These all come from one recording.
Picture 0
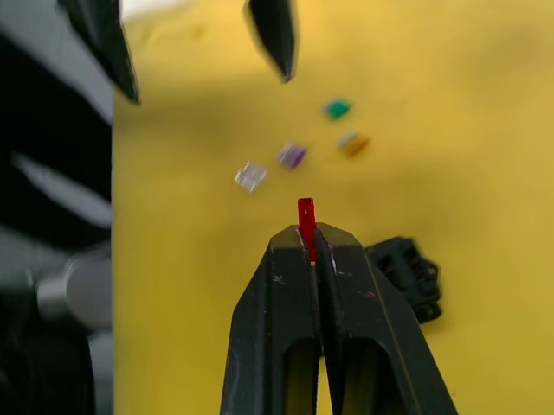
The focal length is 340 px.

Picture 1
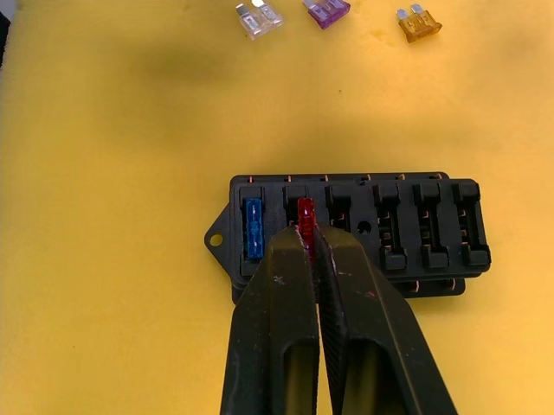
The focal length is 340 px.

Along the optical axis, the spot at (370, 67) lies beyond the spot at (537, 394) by 3.2cm.
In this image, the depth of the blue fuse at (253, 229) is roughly 11.7cm.
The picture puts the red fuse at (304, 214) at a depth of 11.4cm.
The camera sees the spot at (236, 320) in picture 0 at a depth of 6.4cm.
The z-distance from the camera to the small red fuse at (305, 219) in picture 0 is 9.7cm.
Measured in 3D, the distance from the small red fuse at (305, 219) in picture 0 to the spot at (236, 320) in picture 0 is 4.0cm.
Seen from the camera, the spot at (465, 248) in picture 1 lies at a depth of 11.8cm.
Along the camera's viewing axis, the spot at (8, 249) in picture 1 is 12.6cm out.
